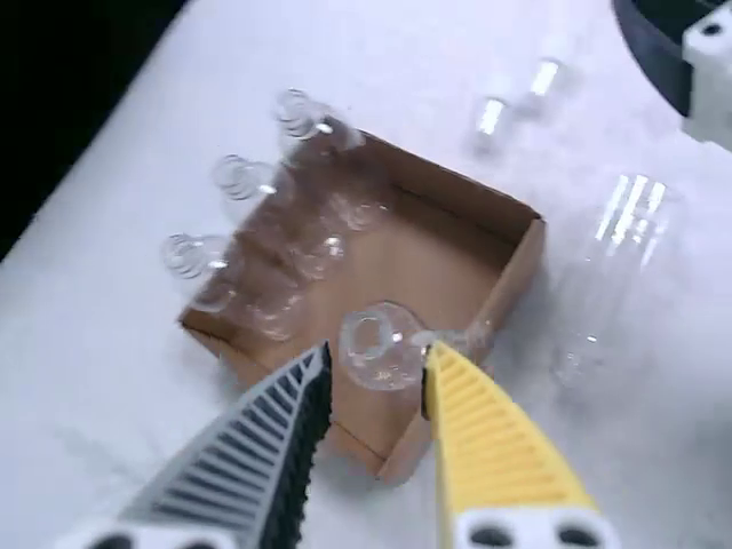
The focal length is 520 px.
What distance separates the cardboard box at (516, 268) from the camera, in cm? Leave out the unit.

26.5

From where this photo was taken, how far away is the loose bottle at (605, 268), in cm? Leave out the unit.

30.1

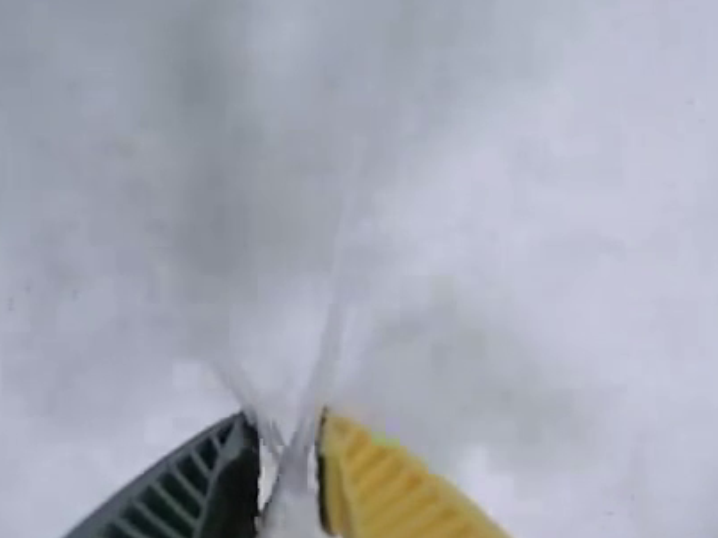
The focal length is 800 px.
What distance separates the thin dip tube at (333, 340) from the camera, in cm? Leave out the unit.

14.7

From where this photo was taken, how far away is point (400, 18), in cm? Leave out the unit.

11.6

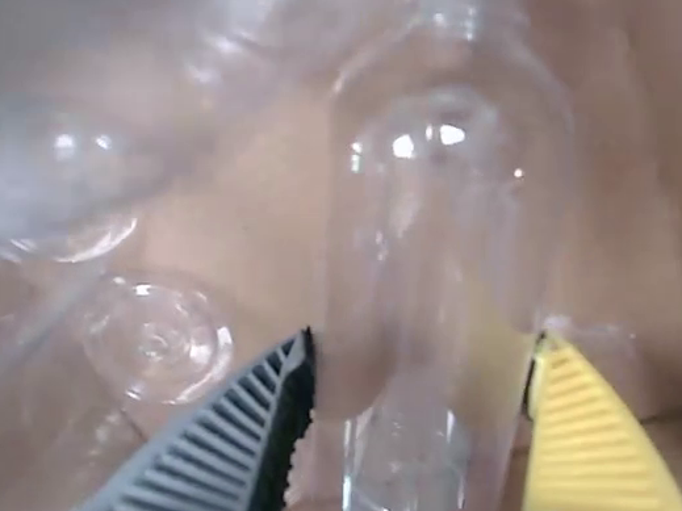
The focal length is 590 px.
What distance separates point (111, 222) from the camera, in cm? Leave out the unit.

13.4

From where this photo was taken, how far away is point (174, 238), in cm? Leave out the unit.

13.3

